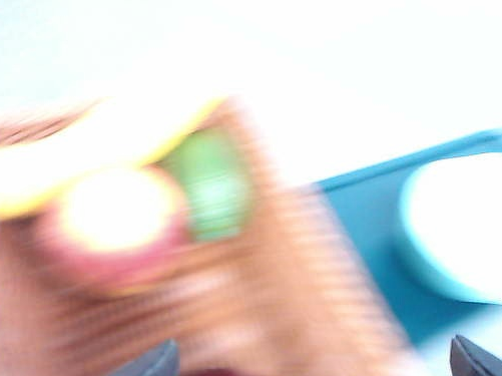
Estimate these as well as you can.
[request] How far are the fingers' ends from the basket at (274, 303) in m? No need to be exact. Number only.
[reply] 0.19
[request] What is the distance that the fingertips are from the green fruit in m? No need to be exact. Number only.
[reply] 0.21
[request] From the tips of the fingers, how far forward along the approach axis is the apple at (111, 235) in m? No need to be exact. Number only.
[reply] 0.13
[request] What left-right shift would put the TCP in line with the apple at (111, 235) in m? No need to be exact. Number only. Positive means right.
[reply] -0.11
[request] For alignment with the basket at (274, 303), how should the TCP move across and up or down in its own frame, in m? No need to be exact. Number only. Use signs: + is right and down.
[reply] [-0.03, 0.08]
